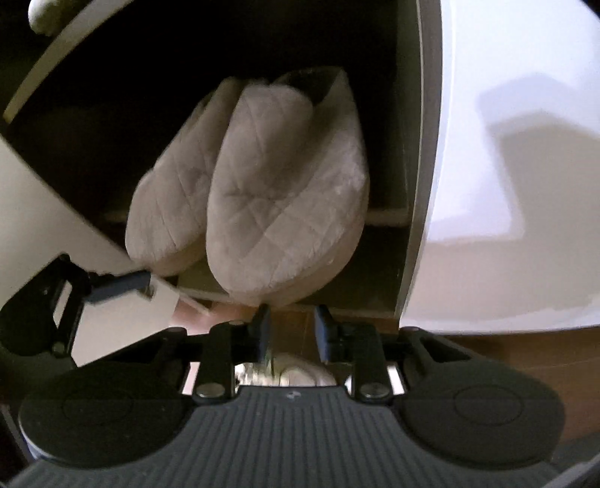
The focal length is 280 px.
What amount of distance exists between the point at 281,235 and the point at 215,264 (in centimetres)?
3.8

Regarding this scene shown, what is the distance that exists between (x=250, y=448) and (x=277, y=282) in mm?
95

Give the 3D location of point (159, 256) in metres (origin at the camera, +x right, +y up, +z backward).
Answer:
(-0.090, -0.007, -0.174)

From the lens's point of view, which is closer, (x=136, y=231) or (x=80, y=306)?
(x=80, y=306)

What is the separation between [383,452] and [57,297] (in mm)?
179

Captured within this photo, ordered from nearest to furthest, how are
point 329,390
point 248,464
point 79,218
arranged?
point 248,464, point 329,390, point 79,218

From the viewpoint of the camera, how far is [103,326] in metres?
0.336

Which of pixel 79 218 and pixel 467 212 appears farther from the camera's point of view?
pixel 79 218

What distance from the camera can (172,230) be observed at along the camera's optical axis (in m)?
0.174

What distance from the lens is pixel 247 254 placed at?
13.9 cm

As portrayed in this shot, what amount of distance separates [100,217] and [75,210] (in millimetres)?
43

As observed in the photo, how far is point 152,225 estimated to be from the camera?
0.177 meters

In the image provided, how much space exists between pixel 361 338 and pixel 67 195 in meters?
0.375

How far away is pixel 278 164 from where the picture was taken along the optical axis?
167mm

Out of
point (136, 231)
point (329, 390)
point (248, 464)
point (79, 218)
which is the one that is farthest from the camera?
point (79, 218)

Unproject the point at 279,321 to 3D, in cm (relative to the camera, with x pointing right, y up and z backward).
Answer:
(-2.5, -14.4, -52.3)

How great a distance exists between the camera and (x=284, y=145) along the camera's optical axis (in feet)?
0.552

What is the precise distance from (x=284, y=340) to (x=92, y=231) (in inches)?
14.75

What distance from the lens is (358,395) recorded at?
0.057 m

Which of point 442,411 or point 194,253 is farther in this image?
point 194,253

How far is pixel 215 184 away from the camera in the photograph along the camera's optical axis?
0.158 meters

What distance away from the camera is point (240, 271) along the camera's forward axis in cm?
13.8

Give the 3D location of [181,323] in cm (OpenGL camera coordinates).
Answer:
(-24.4, -17.2, -56.4)
